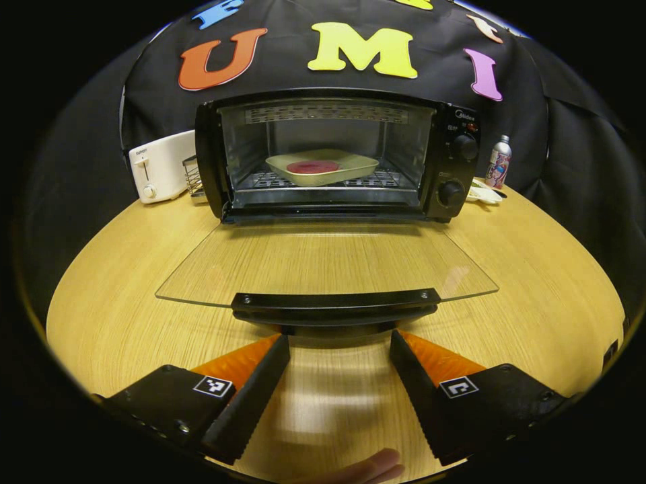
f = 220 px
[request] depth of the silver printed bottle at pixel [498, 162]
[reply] 386 mm
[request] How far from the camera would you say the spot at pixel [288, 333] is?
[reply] 135 mm
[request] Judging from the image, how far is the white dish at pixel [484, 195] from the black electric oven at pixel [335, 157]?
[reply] 312 mm
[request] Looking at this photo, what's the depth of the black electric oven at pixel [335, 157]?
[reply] 329 mm
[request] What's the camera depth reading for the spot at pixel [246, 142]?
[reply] 269 mm
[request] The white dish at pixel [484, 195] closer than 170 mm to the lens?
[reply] No
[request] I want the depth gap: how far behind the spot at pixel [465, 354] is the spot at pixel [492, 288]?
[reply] 53 mm
